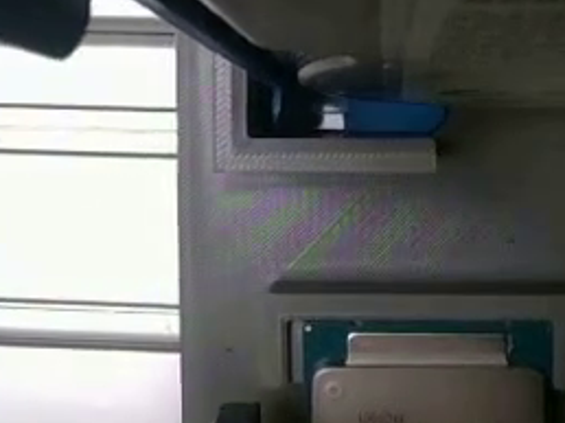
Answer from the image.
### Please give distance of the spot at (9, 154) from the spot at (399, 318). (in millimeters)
Looks like 85 millimeters.

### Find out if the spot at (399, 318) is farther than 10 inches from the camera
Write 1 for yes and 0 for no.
0

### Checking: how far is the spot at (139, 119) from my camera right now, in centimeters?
17.3 centimeters.

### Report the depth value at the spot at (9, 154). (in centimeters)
Maybe 17.8 centimeters.

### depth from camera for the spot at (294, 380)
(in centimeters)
Somewhere near 16.0 centimeters.

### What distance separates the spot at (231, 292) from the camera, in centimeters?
About 16.7 centimeters from the camera.

